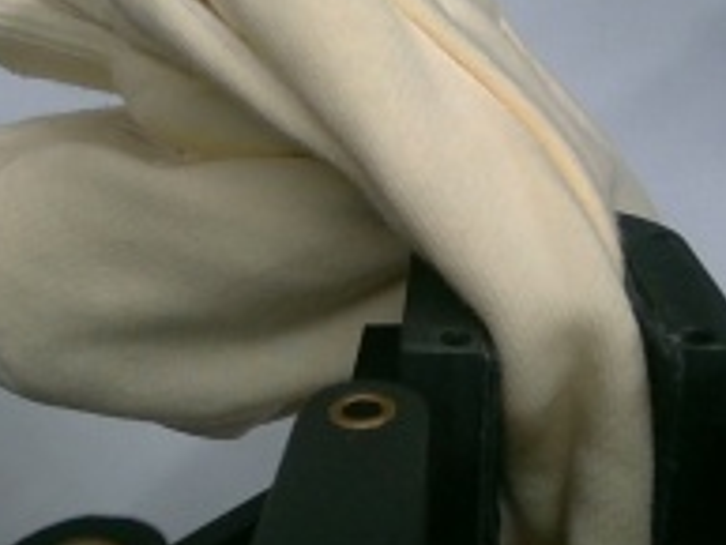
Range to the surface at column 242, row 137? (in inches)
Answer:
approximately 3.9 in
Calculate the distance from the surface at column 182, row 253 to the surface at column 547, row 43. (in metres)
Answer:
approximately 0.383 m
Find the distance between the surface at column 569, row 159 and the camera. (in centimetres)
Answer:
approximately 9.2 cm
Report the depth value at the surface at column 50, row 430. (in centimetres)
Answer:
approximately 32.3 cm
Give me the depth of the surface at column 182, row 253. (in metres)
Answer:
approximately 0.104 m
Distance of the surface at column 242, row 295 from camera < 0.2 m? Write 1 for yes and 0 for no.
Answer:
1
